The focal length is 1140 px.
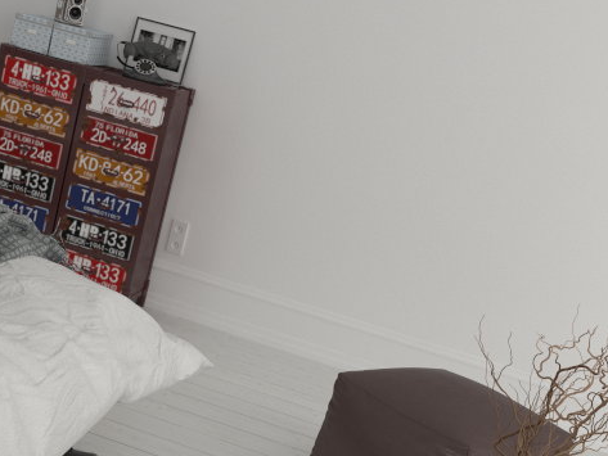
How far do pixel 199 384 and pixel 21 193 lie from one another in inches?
46.9

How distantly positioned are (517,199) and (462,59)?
572 mm

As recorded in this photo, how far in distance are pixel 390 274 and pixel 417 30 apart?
95cm

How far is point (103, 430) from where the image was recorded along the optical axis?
11.0 feet

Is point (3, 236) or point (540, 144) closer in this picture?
point (3, 236)

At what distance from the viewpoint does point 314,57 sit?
4.58m

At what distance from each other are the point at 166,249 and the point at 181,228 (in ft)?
0.38

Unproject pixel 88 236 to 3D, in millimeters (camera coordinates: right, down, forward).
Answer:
(-869, 33, 4551)

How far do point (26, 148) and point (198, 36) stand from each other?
32.5 inches

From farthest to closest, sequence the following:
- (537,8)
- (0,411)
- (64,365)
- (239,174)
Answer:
(239,174), (537,8), (64,365), (0,411)

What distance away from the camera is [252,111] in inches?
183

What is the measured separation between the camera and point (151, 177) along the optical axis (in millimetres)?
4472

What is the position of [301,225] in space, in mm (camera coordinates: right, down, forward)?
(-13, -9, 4672)

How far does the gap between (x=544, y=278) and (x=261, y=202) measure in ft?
3.77

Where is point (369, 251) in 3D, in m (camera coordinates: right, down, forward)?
(0.26, 0.10, 4.63)

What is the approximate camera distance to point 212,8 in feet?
15.2

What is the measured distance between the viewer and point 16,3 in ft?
15.7

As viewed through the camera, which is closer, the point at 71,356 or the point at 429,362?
the point at 71,356

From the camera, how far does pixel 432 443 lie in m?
3.06

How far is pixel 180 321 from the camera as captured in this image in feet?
15.5

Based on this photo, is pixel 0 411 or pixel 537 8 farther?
pixel 537 8

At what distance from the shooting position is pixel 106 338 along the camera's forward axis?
8.88 ft

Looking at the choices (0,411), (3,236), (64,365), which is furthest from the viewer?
(3,236)
